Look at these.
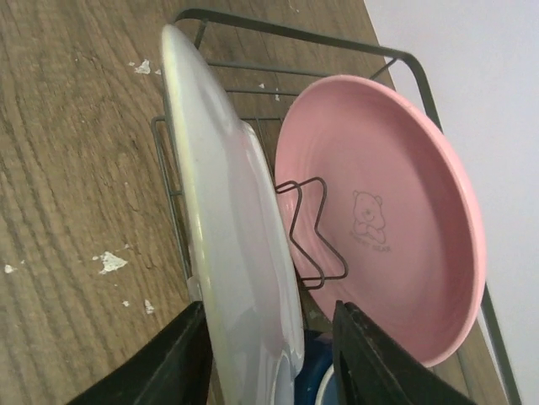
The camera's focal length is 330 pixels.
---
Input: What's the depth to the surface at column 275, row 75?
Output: 36.2 centimetres.
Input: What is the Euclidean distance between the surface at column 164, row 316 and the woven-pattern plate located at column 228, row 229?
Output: 19.1 centimetres.
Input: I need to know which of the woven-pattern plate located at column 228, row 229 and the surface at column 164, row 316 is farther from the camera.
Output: The surface at column 164, row 316.
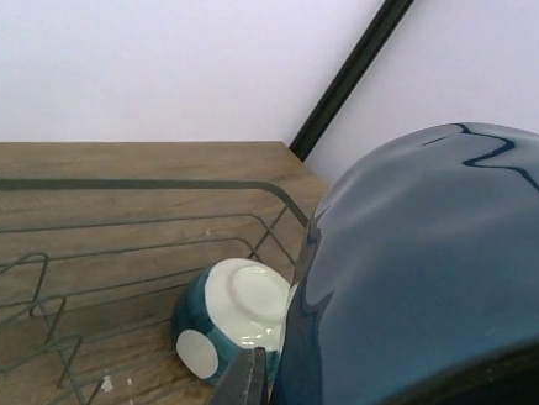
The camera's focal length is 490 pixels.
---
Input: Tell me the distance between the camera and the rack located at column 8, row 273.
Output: 39.3 centimetres.
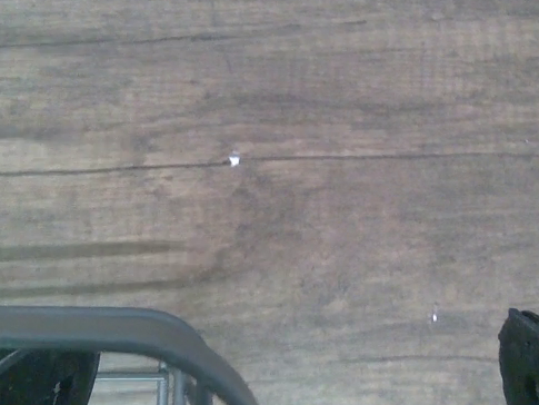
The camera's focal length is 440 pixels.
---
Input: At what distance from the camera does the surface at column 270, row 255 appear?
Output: 17.1 centimetres.
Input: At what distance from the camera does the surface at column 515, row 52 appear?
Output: 18.8 centimetres.
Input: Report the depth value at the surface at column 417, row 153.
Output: 18.0 centimetres.
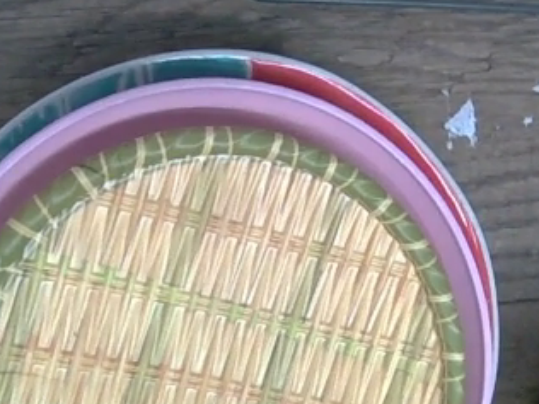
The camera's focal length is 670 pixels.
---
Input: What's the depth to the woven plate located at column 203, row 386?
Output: 23.0 centimetres.
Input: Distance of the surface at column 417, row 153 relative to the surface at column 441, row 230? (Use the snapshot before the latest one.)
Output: 3.4 centimetres.
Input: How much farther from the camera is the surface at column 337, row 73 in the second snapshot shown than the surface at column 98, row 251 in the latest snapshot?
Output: 59.6 centimetres.
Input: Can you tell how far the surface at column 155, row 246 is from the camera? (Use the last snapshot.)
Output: 22.1 centimetres.
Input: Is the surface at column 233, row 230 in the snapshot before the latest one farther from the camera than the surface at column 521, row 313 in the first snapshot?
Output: No.
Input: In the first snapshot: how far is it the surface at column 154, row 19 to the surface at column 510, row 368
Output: 44.3 centimetres.
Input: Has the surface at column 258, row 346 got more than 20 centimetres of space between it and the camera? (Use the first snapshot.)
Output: No.
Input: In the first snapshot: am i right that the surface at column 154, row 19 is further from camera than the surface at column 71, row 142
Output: Yes.
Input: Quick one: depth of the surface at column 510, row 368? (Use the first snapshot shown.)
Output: 28.7 centimetres.
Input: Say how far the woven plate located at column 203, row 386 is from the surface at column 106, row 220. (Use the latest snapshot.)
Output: 6.7 centimetres.
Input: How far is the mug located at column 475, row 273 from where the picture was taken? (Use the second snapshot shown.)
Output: 5.6 centimetres.
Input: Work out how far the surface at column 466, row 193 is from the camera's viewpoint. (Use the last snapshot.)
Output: 28.6 centimetres.
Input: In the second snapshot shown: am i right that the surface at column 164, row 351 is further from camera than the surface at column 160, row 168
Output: No.
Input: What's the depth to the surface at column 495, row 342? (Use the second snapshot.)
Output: 4.7 centimetres.
